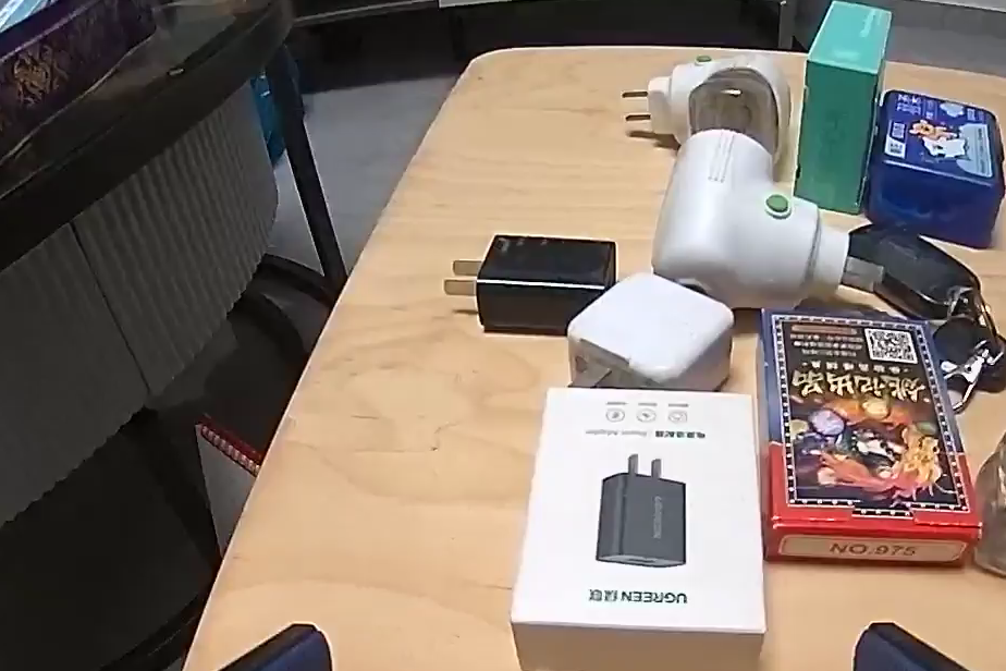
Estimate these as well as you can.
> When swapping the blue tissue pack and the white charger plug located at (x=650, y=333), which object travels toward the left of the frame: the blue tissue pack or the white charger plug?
The blue tissue pack.
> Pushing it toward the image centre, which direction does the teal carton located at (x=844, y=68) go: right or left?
Left.
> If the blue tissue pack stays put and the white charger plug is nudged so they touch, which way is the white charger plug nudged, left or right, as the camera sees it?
Right.
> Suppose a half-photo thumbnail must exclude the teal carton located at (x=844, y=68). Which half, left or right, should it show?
Left.
